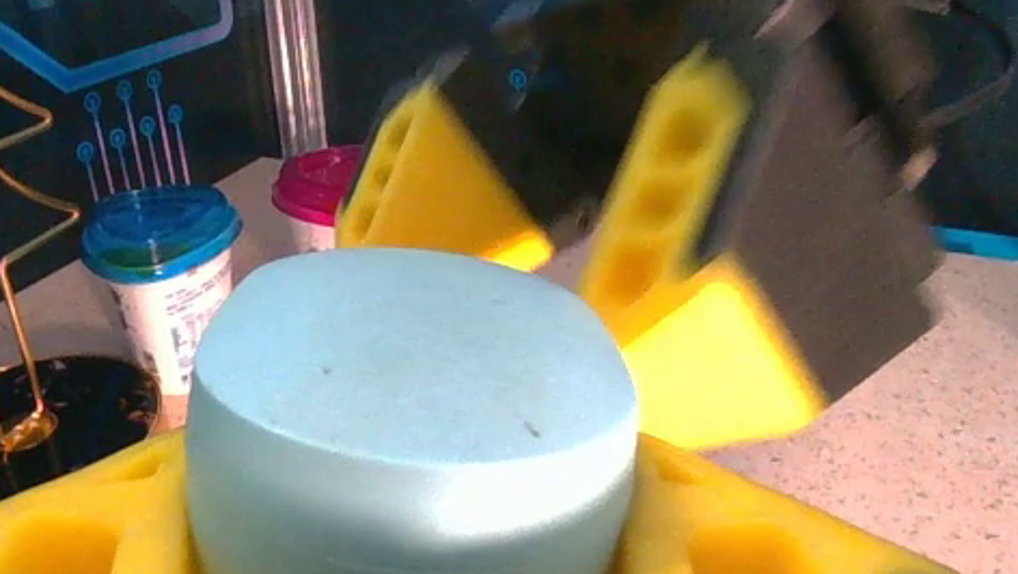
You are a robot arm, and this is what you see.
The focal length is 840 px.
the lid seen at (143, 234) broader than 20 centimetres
no
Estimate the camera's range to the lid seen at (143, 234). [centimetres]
49.2
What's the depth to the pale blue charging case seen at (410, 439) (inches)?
2.4
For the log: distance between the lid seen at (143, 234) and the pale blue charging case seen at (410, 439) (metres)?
0.455
